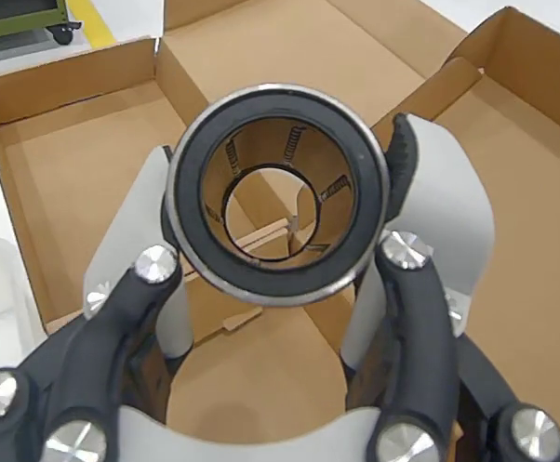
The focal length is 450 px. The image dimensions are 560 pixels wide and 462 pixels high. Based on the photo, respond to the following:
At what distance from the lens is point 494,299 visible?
1.029 feet

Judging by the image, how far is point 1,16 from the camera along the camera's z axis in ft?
4.373

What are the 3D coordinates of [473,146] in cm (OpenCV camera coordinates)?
(14.6, -6.4, 33.8)

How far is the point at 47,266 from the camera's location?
1.361ft

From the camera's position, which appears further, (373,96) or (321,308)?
(373,96)

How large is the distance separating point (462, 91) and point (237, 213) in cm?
24.1

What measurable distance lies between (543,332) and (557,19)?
2.281 m

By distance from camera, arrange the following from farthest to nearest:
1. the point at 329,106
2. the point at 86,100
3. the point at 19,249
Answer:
the point at 86,100 > the point at 19,249 > the point at 329,106

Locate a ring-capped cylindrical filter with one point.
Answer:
[276, 287]

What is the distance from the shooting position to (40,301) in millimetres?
349

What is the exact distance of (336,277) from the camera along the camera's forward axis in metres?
0.104

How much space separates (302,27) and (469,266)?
0.465 m

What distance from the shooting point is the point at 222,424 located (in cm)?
36.2

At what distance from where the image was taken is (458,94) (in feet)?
1.130

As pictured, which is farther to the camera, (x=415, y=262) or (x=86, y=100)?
(x=86, y=100)

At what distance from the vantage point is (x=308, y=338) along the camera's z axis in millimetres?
404

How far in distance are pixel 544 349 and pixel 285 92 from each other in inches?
10.90

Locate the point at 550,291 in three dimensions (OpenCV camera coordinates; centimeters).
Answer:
(17.6, 4.0, 30.2)
